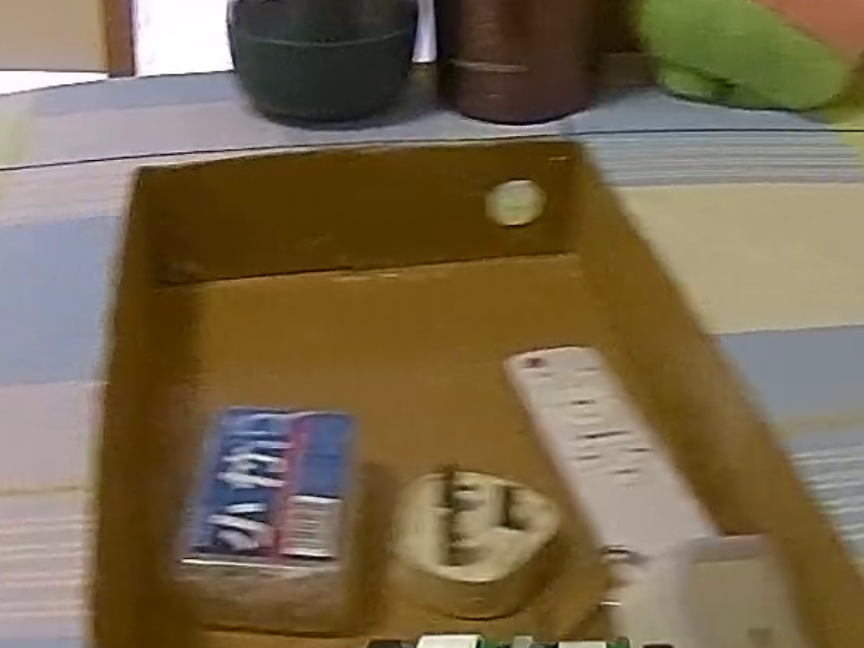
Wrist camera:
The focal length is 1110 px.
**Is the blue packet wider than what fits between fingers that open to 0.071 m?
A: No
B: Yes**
A

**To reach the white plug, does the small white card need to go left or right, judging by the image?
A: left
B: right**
A

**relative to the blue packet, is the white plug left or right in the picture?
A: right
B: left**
A

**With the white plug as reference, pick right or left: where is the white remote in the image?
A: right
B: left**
A

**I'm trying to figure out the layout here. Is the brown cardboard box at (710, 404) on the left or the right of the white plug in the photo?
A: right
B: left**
A

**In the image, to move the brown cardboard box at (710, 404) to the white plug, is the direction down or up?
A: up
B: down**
B

